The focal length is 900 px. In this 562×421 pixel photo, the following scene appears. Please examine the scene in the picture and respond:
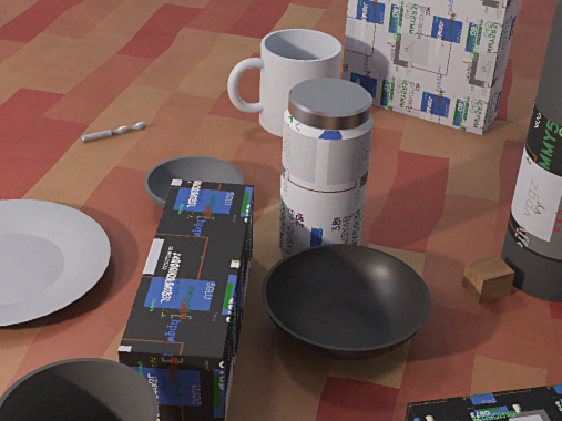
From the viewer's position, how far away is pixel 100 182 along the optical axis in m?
0.856

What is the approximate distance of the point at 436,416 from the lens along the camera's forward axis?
0.563 metres

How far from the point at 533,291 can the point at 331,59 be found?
0.321m

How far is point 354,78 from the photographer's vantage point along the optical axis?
1008mm

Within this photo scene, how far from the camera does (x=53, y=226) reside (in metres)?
0.776

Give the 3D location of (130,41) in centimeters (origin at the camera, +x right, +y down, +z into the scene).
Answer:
(-18.7, -21.0, 113.1)

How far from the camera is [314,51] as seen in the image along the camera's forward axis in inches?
38.13

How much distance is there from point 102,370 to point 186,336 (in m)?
0.065

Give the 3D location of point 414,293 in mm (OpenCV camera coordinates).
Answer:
(103, 64, 692)

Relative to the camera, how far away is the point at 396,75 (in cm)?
98.0

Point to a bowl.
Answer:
(345, 300)

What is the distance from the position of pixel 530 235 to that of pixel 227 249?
9.70 inches

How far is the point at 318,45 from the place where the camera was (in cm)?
96.3

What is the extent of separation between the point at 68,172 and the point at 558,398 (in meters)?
0.507

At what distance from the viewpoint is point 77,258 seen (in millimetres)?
741
